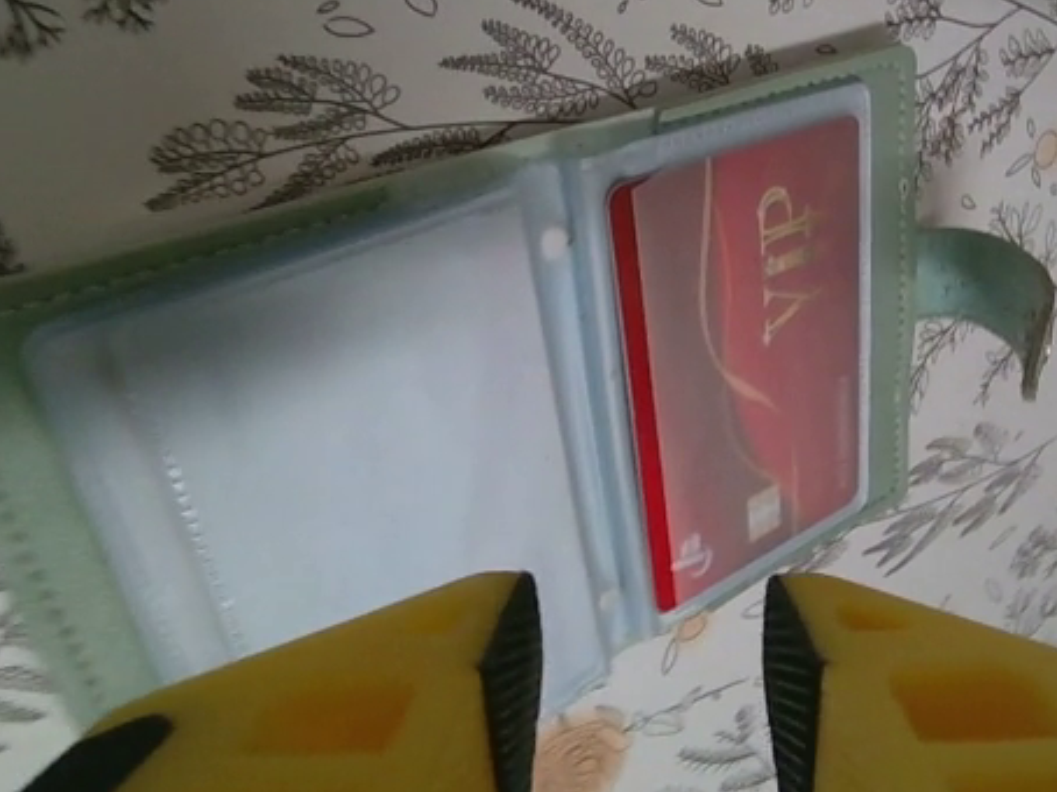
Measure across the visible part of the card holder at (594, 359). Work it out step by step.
Real size ≈ 15.9 cm
Opposite edges: (8, 571), (910, 322)
Size in pixels = √((910 - 8)² + (571 - 322)²) = 936 px
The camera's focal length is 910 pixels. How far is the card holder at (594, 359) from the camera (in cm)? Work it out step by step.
Depth = focal length · real size / size in pixels = 910 · 15.9 / 936 = 15.5 cm
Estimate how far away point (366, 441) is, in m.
0.131
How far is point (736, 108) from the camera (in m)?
0.148
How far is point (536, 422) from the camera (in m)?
0.144
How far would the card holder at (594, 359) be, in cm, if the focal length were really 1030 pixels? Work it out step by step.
Depth = focal length · real size / size in pixels = 1030 · 15.9 / 936 = 17.5 cm
